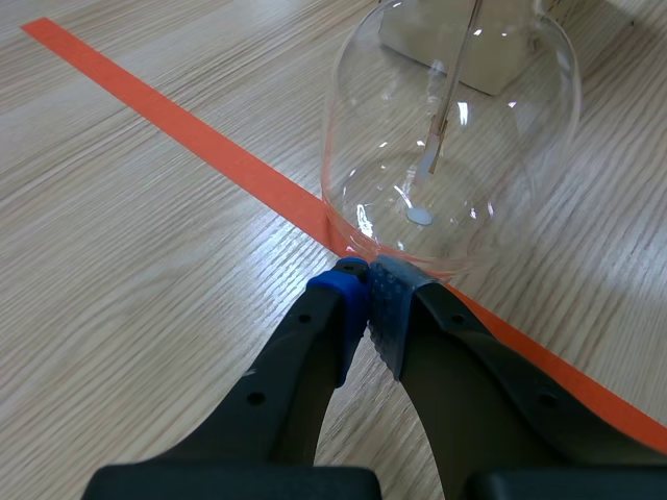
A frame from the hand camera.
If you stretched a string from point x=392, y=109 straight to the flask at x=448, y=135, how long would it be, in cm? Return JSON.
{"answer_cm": 3.7}

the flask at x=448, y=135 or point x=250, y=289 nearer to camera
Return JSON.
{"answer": "point x=250, y=289"}

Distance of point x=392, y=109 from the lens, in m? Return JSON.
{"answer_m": 0.242}

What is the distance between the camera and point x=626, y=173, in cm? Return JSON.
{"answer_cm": 22.1}

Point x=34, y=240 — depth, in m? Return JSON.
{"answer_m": 0.188}

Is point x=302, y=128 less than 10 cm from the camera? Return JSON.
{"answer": false}

